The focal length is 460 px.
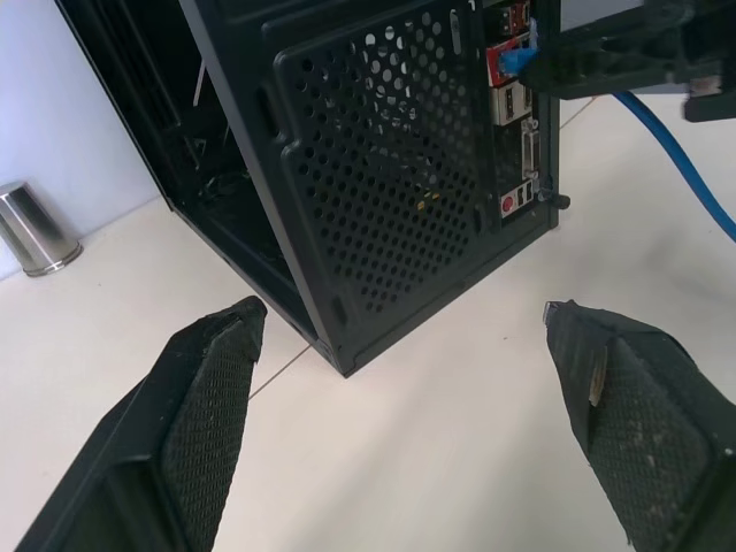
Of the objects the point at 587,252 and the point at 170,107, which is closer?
the point at 587,252

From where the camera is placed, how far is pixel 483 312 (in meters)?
0.28

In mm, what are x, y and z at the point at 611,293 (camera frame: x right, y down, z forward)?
(142, 9, 264)

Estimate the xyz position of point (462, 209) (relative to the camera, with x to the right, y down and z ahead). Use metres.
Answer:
(0.055, -0.041, 0.267)

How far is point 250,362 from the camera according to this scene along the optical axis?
95 mm

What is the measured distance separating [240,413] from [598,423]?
0.217ft

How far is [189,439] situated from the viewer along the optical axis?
0.07 metres

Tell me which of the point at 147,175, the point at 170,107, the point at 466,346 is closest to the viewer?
the point at 466,346

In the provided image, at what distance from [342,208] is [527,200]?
143 millimetres

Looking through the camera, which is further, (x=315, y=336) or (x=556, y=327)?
(x=315, y=336)

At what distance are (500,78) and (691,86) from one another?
0.10 meters

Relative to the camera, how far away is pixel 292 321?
307 millimetres

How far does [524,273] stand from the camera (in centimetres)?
29.7

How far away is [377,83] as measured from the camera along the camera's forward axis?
0.668 feet

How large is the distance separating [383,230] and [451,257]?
59 mm

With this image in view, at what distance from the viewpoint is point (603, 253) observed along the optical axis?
29.3 cm

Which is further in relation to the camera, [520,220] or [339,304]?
[520,220]

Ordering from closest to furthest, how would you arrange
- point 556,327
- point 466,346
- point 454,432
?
point 556,327, point 454,432, point 466,346

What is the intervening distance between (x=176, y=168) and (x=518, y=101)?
387 millimetres

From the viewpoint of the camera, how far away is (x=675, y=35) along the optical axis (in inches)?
5.94

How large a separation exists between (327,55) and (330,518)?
0.652ft

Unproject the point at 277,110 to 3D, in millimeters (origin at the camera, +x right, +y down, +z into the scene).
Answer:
(-37, -68, 182)

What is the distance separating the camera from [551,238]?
12.51 inches
